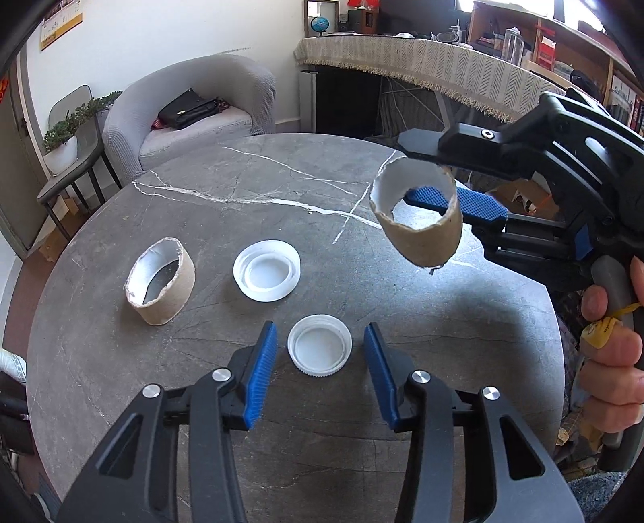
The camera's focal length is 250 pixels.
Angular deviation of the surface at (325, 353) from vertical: 90 degrees
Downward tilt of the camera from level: 51 degrees
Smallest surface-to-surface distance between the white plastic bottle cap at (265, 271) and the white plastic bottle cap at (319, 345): 1.8 cm
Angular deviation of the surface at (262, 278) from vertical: 83 degrees
